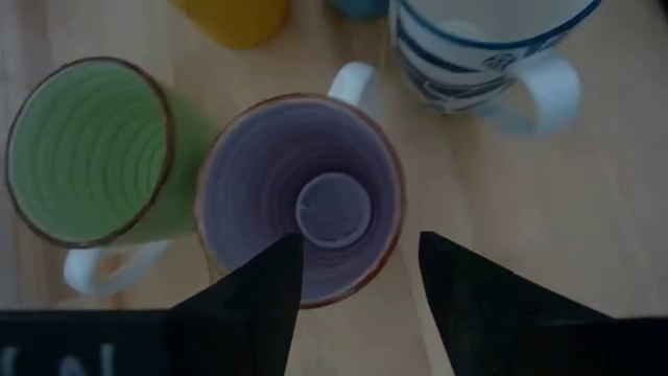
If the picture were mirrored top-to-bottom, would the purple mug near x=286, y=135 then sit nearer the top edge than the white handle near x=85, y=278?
no

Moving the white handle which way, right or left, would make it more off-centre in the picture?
left

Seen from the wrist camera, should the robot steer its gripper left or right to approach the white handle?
left

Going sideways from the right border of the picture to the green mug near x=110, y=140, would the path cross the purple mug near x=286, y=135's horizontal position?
yes

